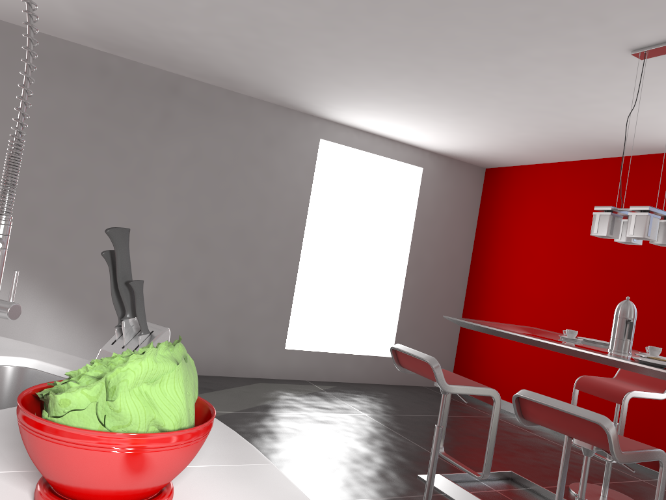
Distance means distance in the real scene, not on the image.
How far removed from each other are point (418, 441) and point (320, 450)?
0.94 metres

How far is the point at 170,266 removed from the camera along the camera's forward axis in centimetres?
507

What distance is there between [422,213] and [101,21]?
3707 millimetres

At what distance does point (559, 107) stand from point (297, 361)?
10.8ft

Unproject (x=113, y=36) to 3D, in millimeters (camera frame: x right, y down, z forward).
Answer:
(-1635, -1587, 4296)

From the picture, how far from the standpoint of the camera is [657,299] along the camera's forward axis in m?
4.78

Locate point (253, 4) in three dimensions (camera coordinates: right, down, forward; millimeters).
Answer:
(-456, -1412, 3327)

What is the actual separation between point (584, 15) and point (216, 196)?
11.1 ft

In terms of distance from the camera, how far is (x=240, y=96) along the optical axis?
529 cm

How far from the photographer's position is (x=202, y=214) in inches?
204

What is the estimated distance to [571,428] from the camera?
2.05 m

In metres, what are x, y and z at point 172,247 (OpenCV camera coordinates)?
(-1.41, -0.02, 5.07)

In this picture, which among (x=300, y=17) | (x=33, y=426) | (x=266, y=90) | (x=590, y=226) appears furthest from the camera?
(x=590, y=226)

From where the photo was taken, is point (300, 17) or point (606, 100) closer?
point (300, 17)

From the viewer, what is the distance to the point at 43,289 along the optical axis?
4.60 m

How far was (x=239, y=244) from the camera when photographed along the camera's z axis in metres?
5.37

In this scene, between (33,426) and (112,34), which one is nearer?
(33,426)

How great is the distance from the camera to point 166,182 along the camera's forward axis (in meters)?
5.01

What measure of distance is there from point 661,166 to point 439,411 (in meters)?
3.41

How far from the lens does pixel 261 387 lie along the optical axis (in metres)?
5.20

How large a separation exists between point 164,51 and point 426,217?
3.27 metres

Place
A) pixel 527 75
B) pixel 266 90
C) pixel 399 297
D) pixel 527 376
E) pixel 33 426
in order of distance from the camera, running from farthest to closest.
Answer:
1. pixel 399 297
2. pixel 527 376
3. pixel 266 90
4. pixel 527 75
5. pixel 33 426

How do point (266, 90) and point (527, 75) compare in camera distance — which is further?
point (266, 90)
